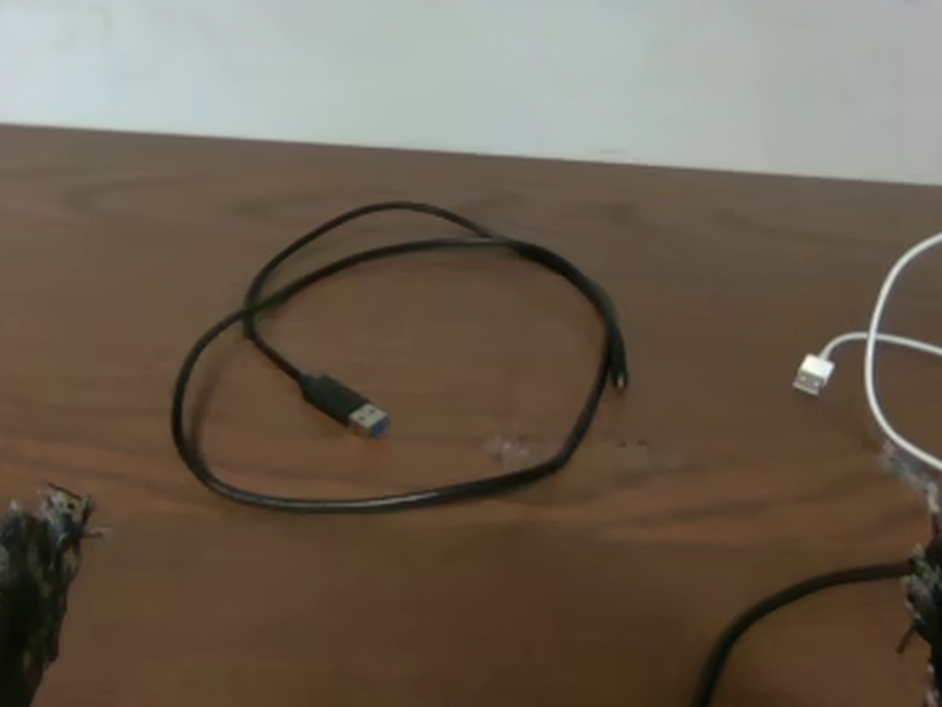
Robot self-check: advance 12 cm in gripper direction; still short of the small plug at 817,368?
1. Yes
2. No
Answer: 1. Yes
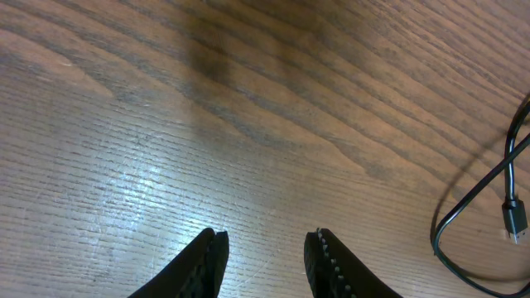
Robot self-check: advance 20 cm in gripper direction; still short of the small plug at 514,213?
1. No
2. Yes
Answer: 1. No
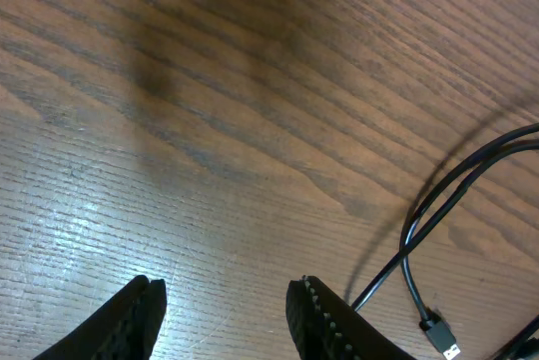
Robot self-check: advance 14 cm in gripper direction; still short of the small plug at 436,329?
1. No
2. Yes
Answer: 1. No
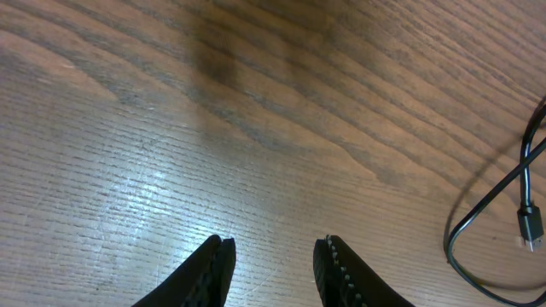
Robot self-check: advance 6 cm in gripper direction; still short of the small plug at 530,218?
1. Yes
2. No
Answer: 1. Yes
